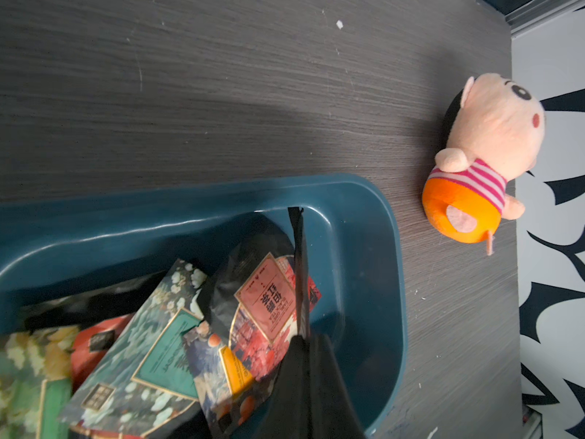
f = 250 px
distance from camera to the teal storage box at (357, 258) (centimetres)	21
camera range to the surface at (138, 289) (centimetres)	14
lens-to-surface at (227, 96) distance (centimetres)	18
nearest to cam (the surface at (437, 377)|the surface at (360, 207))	surface at (360, 207)
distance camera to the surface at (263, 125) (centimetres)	19
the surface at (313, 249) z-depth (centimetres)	21
